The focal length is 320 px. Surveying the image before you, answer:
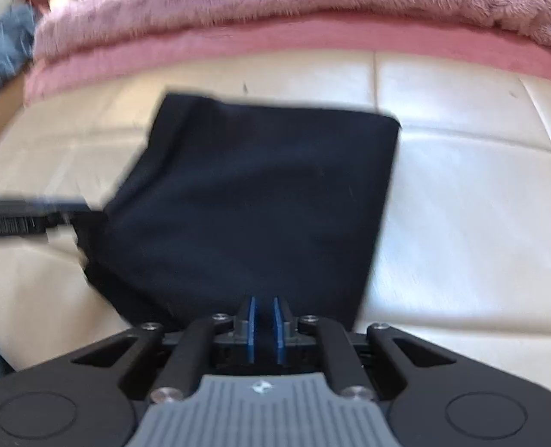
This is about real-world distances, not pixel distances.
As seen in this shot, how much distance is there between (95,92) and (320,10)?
0.424 metres

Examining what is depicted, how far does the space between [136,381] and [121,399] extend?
0.014 m

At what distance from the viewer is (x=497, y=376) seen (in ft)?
0.180

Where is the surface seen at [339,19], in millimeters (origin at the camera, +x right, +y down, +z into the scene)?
(97, -304, 403)

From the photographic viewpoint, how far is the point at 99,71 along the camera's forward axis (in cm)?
53.6

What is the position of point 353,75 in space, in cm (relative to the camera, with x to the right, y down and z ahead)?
(9.3, -17.5, 34.7)

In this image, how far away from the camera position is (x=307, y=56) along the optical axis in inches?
15.29

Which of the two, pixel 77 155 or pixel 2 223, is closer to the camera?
pixel 2 223

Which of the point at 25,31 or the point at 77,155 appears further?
the point at 25,31

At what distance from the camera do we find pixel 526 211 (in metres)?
0.216

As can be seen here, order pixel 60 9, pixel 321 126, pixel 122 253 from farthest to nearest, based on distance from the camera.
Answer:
pixel 60 9, pixel 321 126, pixel 122 253

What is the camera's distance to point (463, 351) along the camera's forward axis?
7.18 inches

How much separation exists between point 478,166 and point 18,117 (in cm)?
93.8

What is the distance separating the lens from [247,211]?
0.232 meters

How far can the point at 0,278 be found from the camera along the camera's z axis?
32.3 centimetres

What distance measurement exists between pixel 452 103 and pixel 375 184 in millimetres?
170

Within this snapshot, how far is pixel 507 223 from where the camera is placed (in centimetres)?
21.6

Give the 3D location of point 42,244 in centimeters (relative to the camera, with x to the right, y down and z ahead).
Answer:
(-29.1, 2.5, 32.6)

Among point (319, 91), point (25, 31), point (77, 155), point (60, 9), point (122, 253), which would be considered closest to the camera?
point (122, 253)

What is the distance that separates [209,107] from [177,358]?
26.1cm

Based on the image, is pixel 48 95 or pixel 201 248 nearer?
pixel 201 248

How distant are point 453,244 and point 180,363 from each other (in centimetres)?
22.2

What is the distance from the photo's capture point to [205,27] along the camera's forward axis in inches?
18.56
